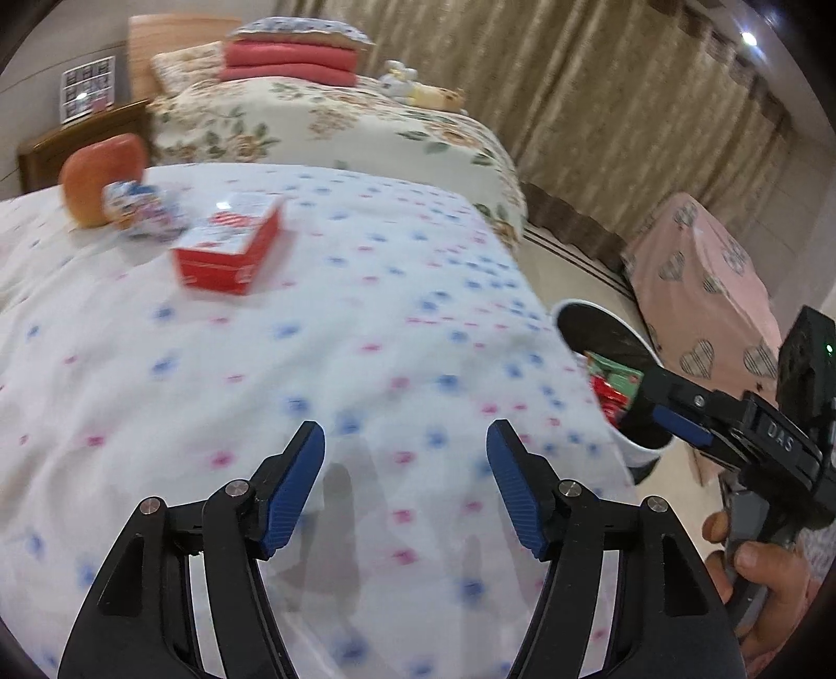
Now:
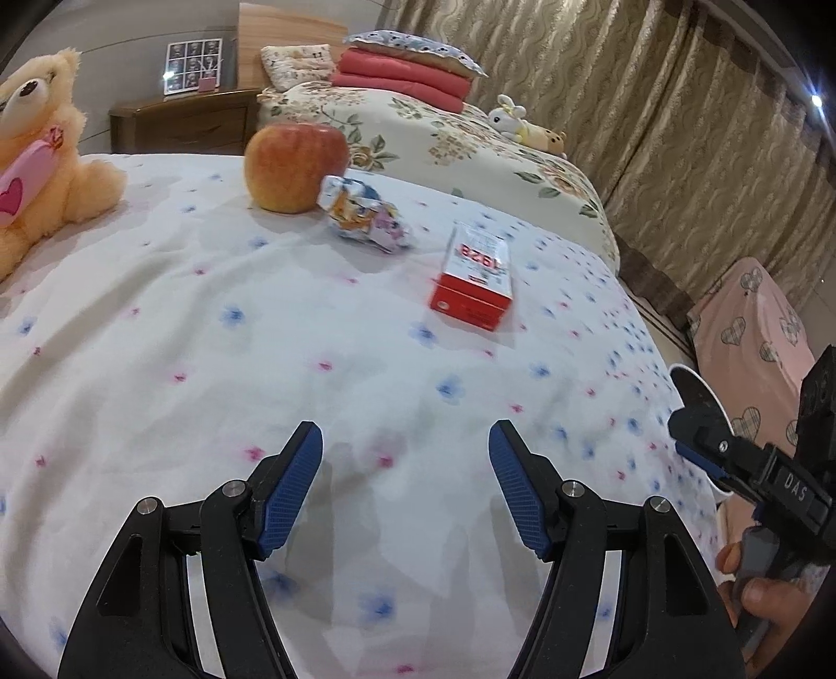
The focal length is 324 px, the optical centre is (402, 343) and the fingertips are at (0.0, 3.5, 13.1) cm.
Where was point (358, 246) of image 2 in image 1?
[143, 240]
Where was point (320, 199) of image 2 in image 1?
[105, 208]
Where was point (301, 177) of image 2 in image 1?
[93, 192]
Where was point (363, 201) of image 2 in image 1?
[125, 202]
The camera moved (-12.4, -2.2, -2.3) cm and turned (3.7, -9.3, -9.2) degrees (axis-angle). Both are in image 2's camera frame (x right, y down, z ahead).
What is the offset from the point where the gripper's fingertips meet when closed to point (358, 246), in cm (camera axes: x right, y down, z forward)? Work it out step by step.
In image 1: (143, 240)
Lens distortion: too large to triangulate
Depth ≈ 23.7 cm
Right of the camera ≈ -3.4 cm
Down from the camera ≈ -7.4 cm
Offset = (right, down, depth) - fingertips = (-3.4, -7.4, 23.7) - (0.0, 3.5, 13.1) = (-3.4, -10.9, 10.6) cm
Would closing now pinch that exact spot? no
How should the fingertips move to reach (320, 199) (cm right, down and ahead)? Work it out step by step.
In image 1: (105, 208)
Lens distortion: too large to triangulate
Depth ≈ 21.7 cm
Right of the camera ≈ -6.1 cm
Down from the camera ≈ -10.6 cm
Offset = (right, down, depth) - fingertips = (-6.1, -10.6, 21.7) - (0.0, 3.5, 13.1) = (-6.1, -14.1, 8.6) cm
Would closing now pinch that exact spot? no
